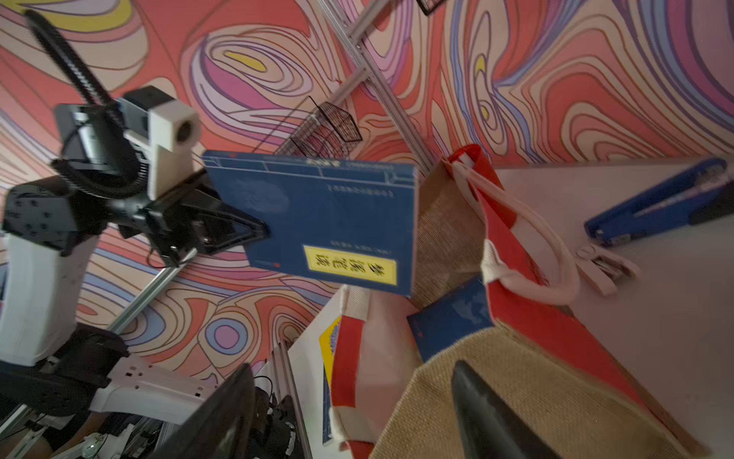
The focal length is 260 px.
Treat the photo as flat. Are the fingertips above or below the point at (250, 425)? The fingertips appear above the point at (250, 425) in the photo.
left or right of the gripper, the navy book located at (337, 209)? The answer is left.
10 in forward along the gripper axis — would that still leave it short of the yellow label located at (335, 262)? No
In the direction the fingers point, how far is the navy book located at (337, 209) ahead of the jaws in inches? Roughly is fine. 6 in along the approach axis.
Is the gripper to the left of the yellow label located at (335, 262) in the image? No
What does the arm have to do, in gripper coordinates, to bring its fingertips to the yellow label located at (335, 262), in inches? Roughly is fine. Move the gripper 1 in to the left, 2 in down and 6 in forward.
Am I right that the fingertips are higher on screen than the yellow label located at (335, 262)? No.
